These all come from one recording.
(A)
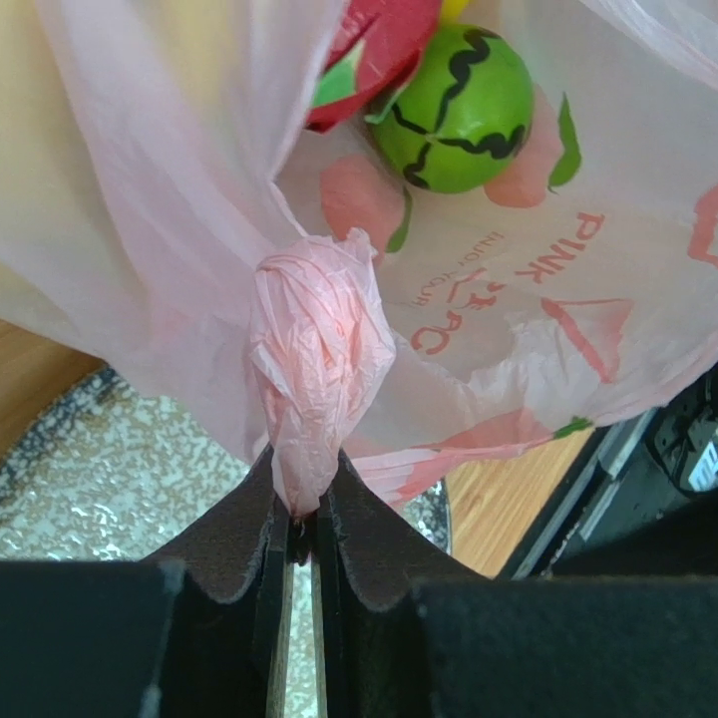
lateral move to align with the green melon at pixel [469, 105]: right by 7.4 cm
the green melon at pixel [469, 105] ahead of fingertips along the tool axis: 20.5 cm
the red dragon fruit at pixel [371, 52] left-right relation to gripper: right
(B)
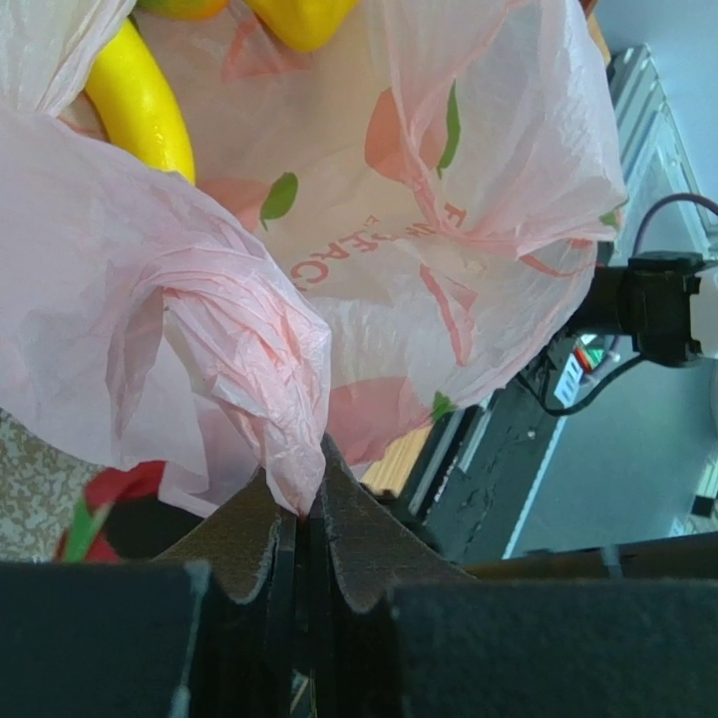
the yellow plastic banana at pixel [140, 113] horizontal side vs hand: left
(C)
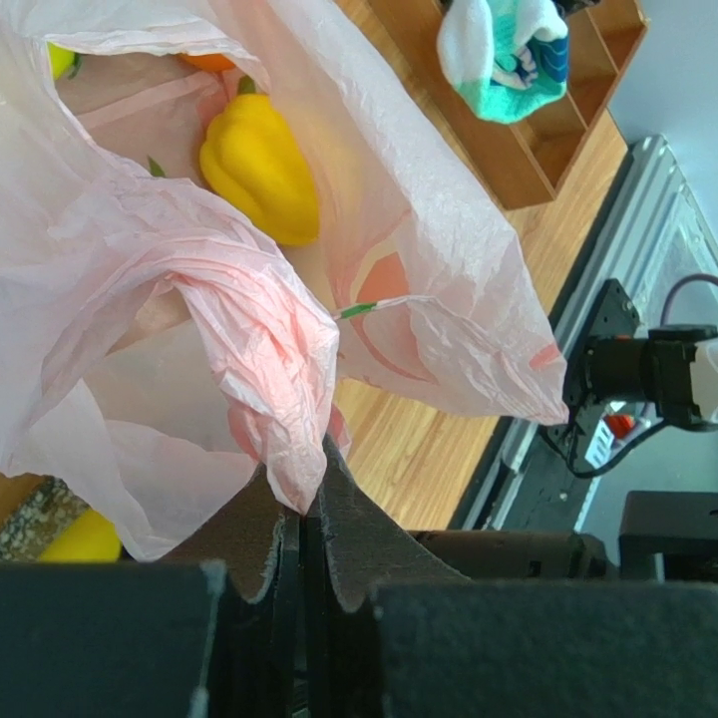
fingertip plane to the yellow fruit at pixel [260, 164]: 24.9 cm
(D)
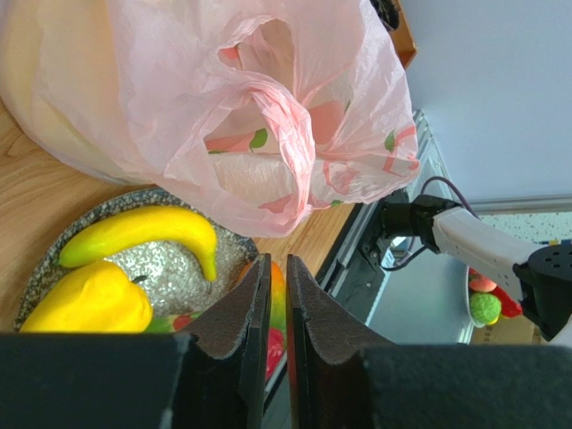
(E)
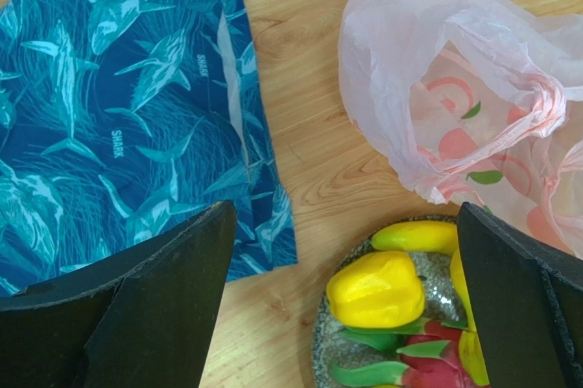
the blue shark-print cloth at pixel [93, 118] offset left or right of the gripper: left by 23.0 cm
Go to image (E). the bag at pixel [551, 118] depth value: 29.1 cm
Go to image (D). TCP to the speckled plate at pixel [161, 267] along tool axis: 13.5 cm
